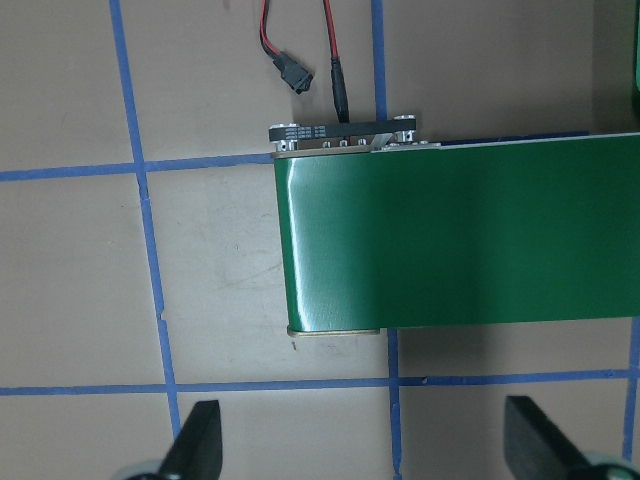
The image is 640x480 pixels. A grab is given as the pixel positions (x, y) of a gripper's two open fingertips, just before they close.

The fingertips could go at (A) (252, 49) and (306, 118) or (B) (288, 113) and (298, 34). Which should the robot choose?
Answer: B

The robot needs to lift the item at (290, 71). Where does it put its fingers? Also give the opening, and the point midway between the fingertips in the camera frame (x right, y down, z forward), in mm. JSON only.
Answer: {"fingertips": [[278, 92], [305, 54]], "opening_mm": 41, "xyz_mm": [-28, -155, 427]}

